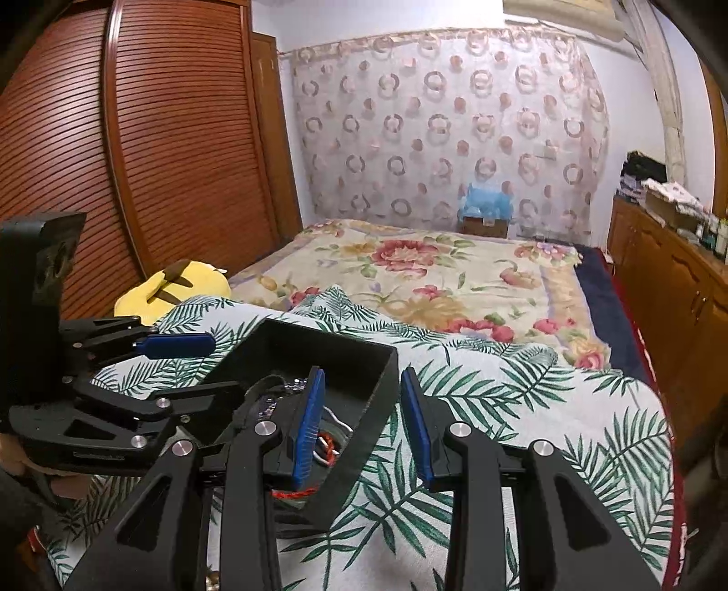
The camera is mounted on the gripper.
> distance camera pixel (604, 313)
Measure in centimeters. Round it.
That's 65cm.
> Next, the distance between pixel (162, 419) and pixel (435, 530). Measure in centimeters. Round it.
Around 17cm.
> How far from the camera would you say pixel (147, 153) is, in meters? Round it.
It's 0.62m away.
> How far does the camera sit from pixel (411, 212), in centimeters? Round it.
It's 198cm away.
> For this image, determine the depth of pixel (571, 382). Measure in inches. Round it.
Roughly 8in from the viewpoint.
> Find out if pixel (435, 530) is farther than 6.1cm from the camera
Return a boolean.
true
